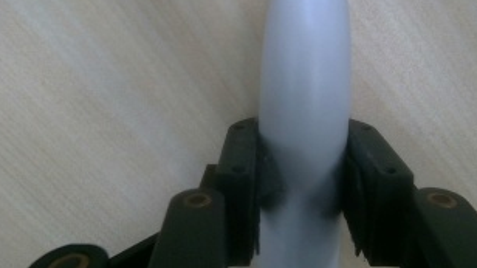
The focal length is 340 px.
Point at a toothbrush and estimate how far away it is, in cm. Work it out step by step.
Pixel: (305, 64)
Opposite edges: (259, 122), (347, 122)
Size in pixels = 347 - 259 = 88 px
Physical size ≈ 2.2 cm
Distance = focal length · physical size / size in pixels = 340 · 2.2 / 88 = 8.5 cm
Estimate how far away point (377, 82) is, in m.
0.108
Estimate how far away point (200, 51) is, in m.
0.105
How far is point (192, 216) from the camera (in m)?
0.064
